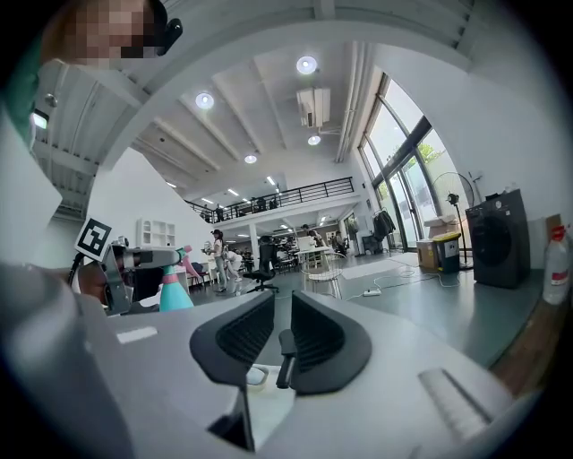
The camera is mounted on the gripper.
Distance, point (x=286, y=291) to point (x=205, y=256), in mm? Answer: 3189 mm
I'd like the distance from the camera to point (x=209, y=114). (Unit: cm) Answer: 377.1 cm
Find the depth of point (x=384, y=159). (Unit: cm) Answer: 339.6 cm
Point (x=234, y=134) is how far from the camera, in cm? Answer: 500.3 cm
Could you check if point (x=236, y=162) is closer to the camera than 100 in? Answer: nope
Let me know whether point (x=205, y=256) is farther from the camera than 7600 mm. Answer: nope
